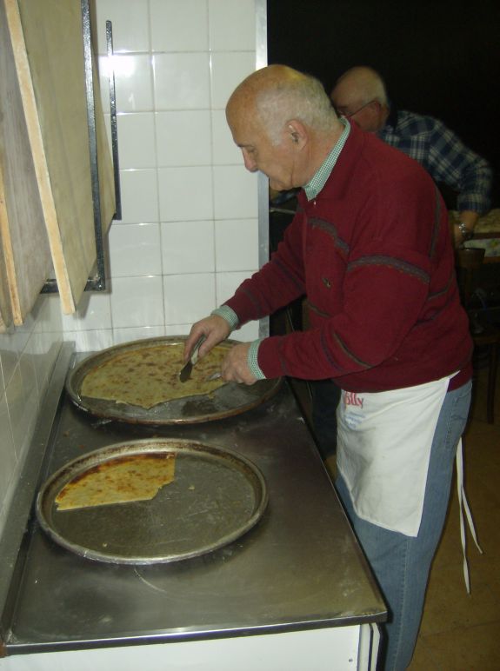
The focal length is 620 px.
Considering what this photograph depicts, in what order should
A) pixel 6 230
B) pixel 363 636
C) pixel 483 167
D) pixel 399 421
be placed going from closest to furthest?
pixel 6 230
pixel 363 636
pixel 399 421
pixel 483 167

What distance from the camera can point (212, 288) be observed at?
2064 mm

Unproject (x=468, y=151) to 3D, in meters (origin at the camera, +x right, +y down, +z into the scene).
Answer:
(0.98, -0.82, 2.76)

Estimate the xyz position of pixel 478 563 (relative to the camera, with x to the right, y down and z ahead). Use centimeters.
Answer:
(85, 85, 230)

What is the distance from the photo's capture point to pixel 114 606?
0.93m

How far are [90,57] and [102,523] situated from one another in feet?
2.72

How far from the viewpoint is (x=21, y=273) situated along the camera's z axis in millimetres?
815

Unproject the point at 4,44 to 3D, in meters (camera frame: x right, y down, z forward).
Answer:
(-0.31, -0.37, 0.78)

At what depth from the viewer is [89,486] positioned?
4.03ft

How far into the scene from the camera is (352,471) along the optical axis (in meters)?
1.56

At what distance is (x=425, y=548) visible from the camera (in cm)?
148

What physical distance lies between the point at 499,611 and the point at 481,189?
1729mm

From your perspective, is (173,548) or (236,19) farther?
(236,19)

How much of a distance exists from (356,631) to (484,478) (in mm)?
2082

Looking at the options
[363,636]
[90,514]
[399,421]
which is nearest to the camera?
[363,636]

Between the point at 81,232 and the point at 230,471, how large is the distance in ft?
1.86

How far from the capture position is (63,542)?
40.3 inches

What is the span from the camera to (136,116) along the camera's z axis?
6.07 ft

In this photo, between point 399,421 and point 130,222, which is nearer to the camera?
point 399,421

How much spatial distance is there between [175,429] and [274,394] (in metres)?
0.27

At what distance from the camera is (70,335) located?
202 cm

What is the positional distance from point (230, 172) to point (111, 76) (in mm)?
445

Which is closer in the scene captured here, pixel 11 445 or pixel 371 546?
pixel 11 445
